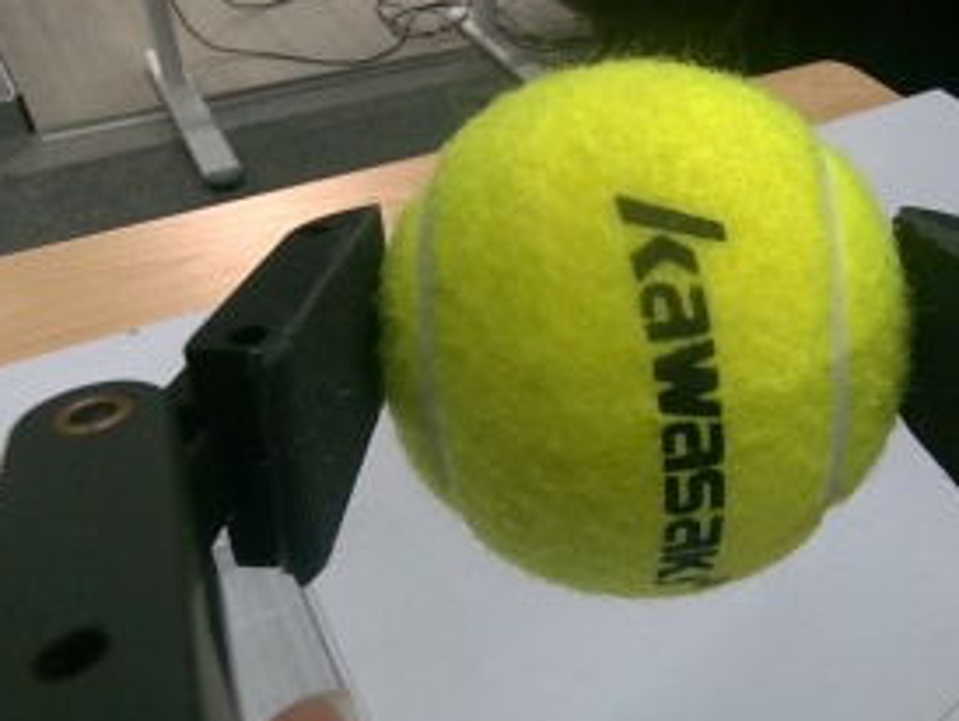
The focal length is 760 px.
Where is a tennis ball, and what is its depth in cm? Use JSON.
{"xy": [645, 299], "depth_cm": 6.2}
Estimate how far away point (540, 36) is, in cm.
215.1
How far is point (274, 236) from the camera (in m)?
0.413
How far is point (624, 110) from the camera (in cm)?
6.8
